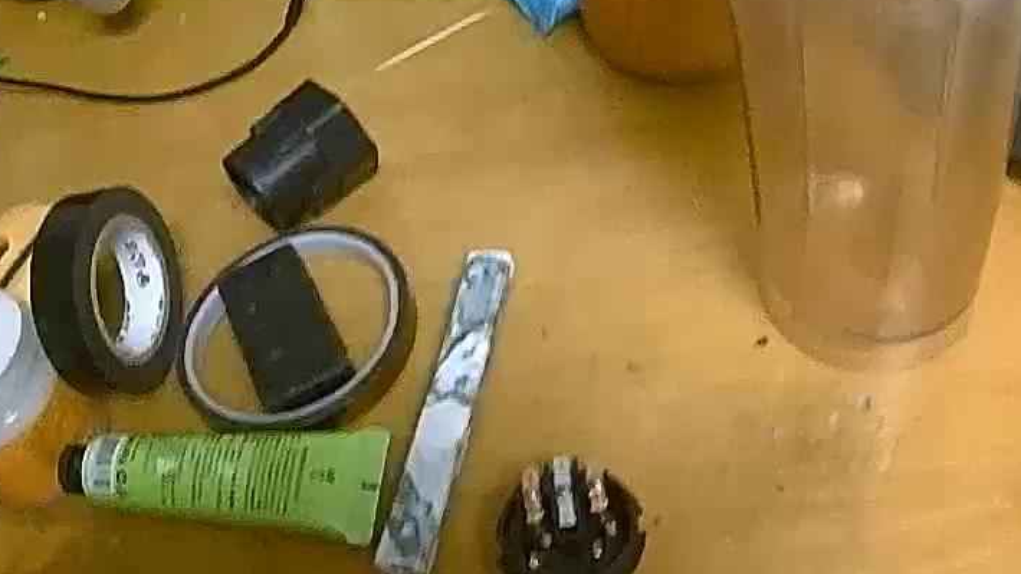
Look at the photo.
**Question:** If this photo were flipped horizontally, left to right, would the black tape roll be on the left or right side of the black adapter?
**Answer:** right

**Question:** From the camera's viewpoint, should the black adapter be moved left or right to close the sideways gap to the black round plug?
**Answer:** right

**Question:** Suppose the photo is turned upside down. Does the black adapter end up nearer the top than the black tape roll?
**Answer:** no

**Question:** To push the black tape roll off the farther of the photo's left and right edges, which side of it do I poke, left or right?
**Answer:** left

